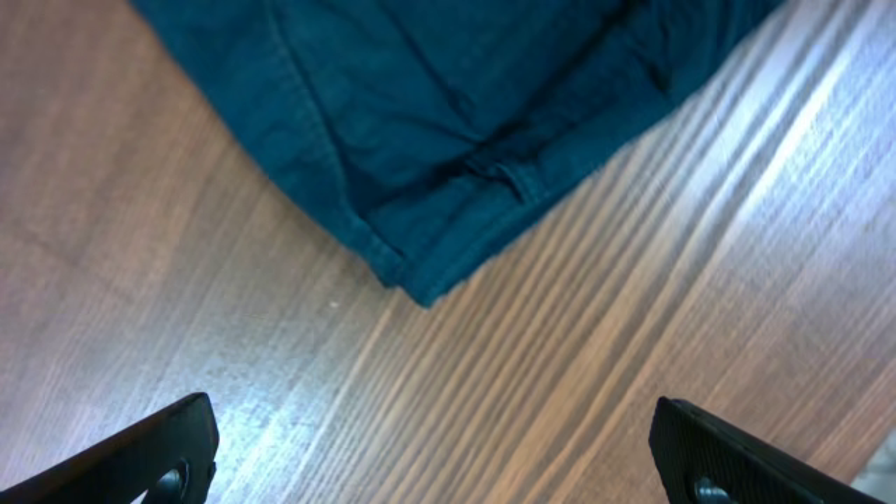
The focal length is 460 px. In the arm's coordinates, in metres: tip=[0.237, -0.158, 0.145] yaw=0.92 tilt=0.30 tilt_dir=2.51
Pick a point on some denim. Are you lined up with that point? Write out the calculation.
Denim: at (427, 114)
Spot straight below the gripper: (446, 297)
Gap right in the picture: about -0.010 m
Gap up in the picture: about 0.086 m
Picture right, in the arm's axes = (cos(yaw), sin(yaw)) = (cos(0.92), sin(0.92)) = (0.606, 0.796)
Picture up, in the arm's axes = (-sin(yaw), cos(yaw)) = (-0.796, 0.606)
Move = gap right * picture right + gap up * picture up = -0.010 * (0.606, 0.796) + 0.086 * (-0.796, 0.606) = (-0.075, 0.044) m
Goal = tip + move = (0.237, -0.158) + (-0.075, 0.044) = (0.162, -0.114) m
Distance to move = sqrt((-0.075)^2 + 0.044^2) = 0.087 m
Lined up (within 0.02 m)? 0.087 >= 0.02, so no
